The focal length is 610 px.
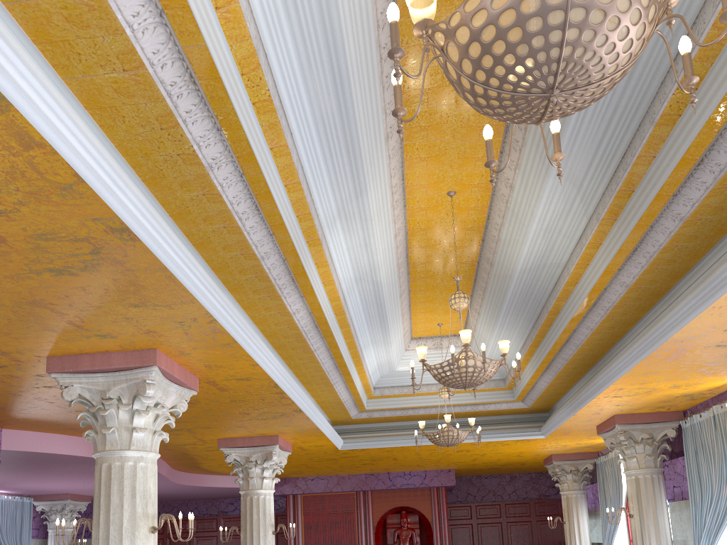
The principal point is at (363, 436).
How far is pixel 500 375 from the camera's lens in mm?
11213

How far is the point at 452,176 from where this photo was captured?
5.97m

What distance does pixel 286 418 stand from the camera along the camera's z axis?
28.9 feet

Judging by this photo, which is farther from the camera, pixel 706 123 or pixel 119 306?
pixel 119 306

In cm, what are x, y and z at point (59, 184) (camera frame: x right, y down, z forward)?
(-149, -123, 298)

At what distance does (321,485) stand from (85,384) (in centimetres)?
1142

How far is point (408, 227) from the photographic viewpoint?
692cm

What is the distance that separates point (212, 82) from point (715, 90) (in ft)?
9.46

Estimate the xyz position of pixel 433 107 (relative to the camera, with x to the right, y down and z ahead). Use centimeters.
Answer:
(58, -270, 500)

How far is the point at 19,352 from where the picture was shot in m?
5.41

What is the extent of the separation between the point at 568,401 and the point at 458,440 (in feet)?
6.79

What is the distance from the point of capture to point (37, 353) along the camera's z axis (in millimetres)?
5453

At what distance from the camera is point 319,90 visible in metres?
4.07

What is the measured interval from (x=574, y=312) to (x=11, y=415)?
7084 mm

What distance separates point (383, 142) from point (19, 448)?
22.4 ft

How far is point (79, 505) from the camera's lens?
15965 millimetres

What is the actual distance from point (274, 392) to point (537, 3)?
5749 millimetres

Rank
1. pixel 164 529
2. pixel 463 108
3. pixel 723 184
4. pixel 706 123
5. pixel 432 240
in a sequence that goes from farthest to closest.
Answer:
pixel 164 529 → pixel 432 240 → pixel 463 108 → pixel 723 184 → pixel 706 123

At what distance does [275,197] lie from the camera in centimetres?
437

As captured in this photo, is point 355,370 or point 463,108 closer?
point 463,108

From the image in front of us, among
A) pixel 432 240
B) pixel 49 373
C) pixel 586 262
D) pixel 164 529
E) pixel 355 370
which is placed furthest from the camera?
pixel 164 529

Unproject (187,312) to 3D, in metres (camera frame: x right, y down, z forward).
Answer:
(-1.35, -0.95, 4.67)
